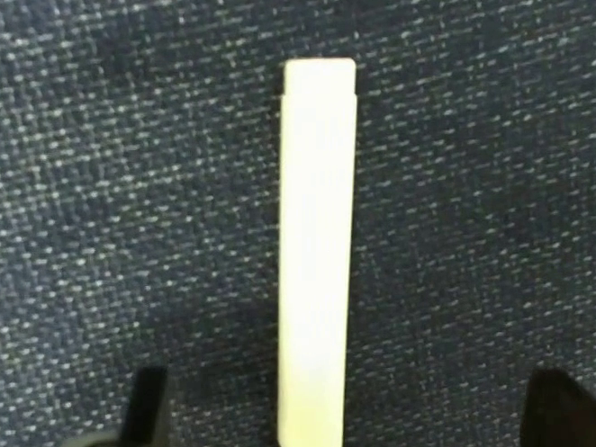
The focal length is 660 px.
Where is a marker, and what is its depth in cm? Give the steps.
Location: (316, 263)
Edges: (278, 297), (348, 299)
Span in pixels = sqrt((348 - 278)**2 + (299 - 297)**2) = 70 px
True span ~ 1.9 cm
Depth = focal length * true span / span in pixels = 660 * 1.9 / 70 = 17.9 cm
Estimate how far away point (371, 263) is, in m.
0.186
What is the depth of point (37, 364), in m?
0.182
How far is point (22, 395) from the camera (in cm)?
18.4
